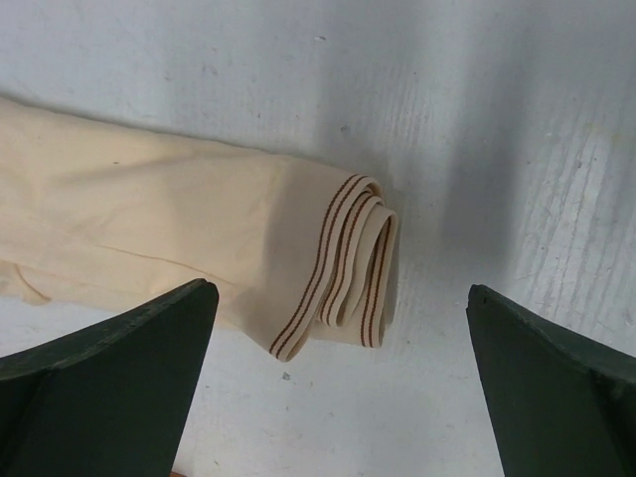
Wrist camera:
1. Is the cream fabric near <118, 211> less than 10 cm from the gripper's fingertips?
No.
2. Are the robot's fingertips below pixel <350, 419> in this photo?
No.
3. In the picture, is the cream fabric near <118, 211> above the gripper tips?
Yes.
